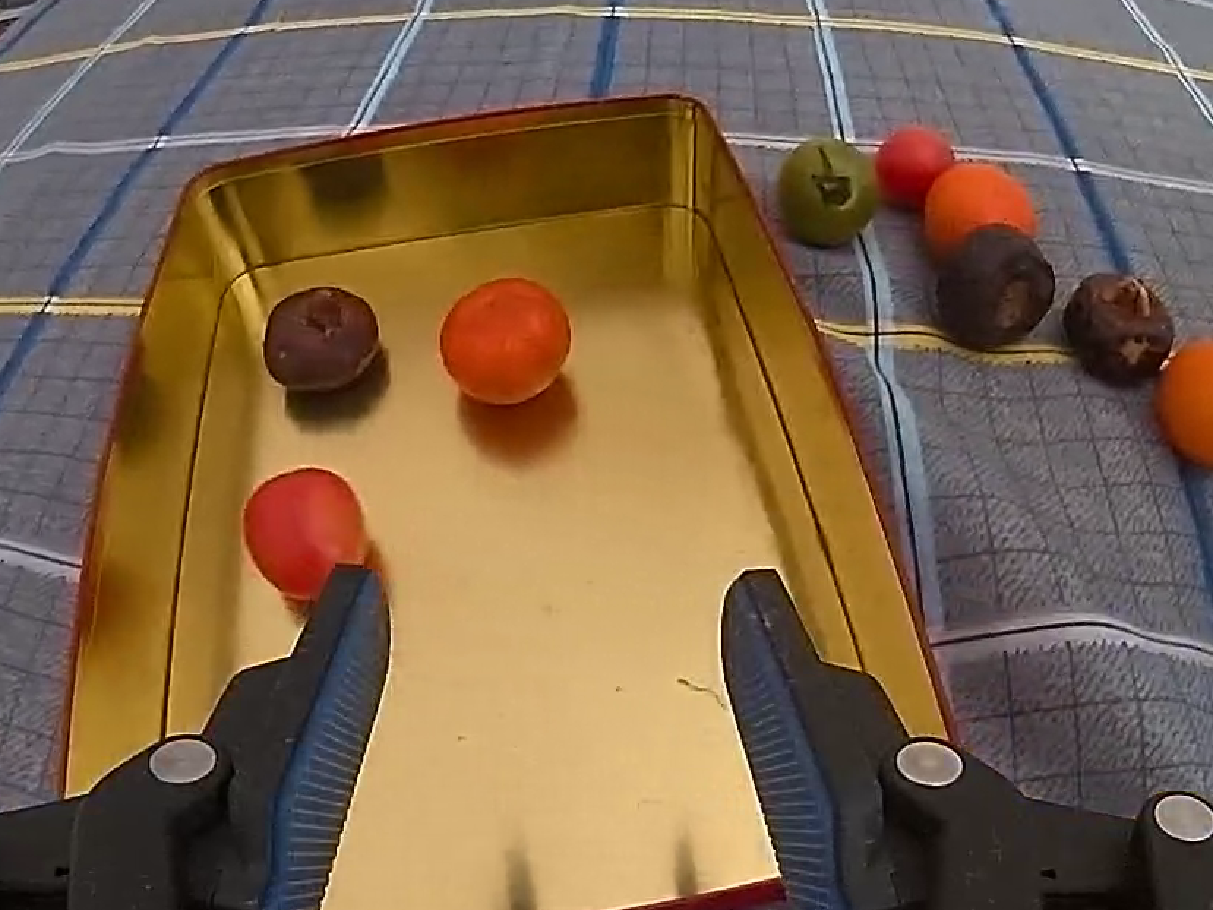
Q: What's the actual width across the brown fruit at (322, 337)?
A: ~0.036 meters
Q: ok so the gold tin tray at (558, 773) and the brown fruit at (322, 337), which one is further away from the camera in this shot
A: the brown fruit
Q: How far does the camera sit from the dark wrinkled fruit at (1118, 324)?
A: ~0.241 meters
Q: Where along the depth axis is the red tomato at (306, 523), counting from the camera?
A: ~0.209 meters
